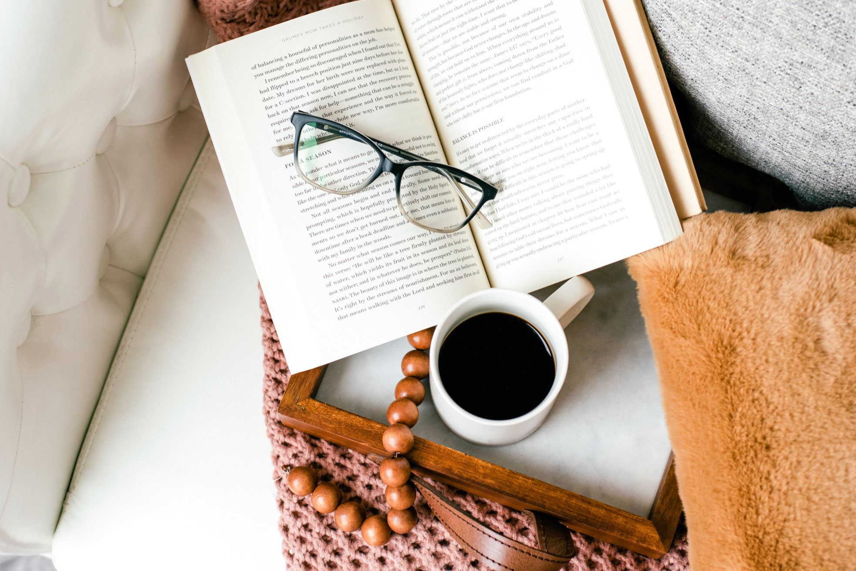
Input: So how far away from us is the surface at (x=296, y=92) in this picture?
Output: Approx. 49.0 centimeters.
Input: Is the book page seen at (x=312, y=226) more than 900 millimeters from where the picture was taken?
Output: No.
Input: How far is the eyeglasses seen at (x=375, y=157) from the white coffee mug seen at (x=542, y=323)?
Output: Approx. 15.0 centimeters.
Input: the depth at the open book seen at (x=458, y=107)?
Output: Approx. 50.2 centimeters.
